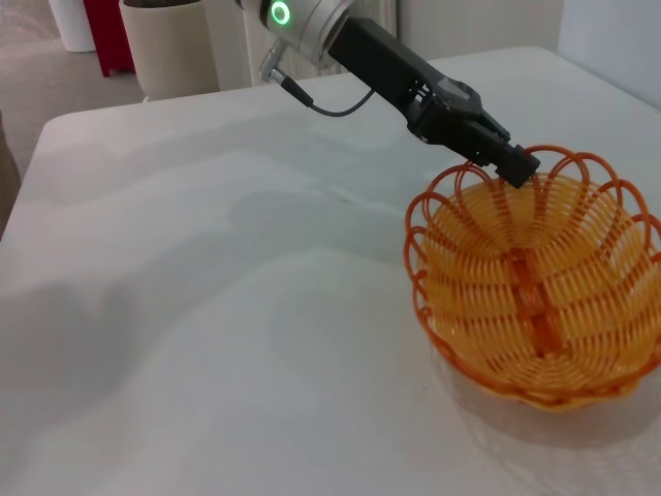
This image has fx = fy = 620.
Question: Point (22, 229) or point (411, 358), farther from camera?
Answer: point (22, 229)

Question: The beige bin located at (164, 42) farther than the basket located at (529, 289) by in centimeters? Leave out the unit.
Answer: 170.4

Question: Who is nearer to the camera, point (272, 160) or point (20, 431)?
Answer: point (20, 431)

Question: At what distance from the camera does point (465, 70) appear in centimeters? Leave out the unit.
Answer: 73.7

